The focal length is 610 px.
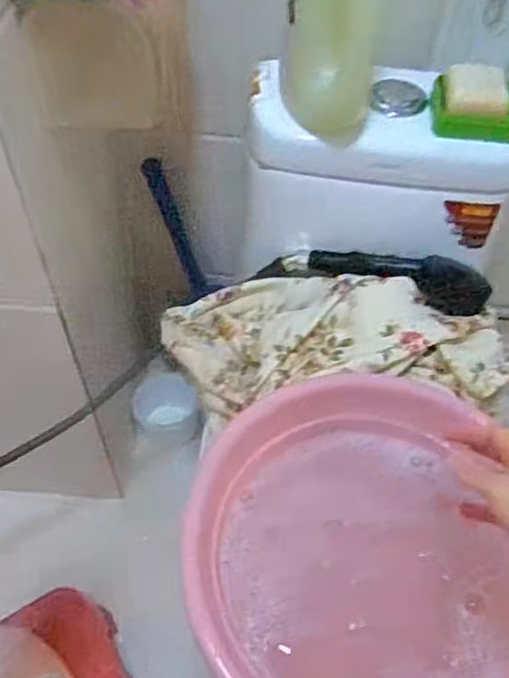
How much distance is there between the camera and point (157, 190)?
1.011 metres

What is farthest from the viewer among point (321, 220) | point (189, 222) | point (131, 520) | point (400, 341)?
point (131, 520)

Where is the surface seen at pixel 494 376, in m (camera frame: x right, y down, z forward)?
(0.271, 0.045, 0.705)

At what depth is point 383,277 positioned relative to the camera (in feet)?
2.434

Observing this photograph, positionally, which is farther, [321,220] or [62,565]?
[62,565]

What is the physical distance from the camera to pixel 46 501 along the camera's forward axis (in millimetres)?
1097

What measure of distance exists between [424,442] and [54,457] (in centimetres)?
70.2

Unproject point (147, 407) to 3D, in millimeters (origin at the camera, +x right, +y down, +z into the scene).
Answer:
(-209, 136, 1173)

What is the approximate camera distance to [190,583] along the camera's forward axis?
54.5 centimetres

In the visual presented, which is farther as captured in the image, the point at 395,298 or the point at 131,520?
the point at 131,520

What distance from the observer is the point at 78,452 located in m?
1.127

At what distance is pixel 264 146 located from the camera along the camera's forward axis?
0.735 meters

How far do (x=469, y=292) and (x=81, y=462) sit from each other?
754mm

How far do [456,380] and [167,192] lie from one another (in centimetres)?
56.0

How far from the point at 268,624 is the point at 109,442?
0.647 meters

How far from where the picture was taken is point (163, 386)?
46.24 inches

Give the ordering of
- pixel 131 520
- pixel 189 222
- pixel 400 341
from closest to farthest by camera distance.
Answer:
pixel 400 341 < pixel 189 222 < pixel 131 520

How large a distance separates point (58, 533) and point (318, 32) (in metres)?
0.917

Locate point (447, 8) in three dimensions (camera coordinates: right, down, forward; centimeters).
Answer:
(23.6, -40.6, 78.6)

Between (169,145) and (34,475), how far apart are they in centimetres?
62.3

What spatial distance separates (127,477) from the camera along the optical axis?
3.801ft

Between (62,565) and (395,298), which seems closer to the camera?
(395,298)

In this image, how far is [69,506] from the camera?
111.3cm
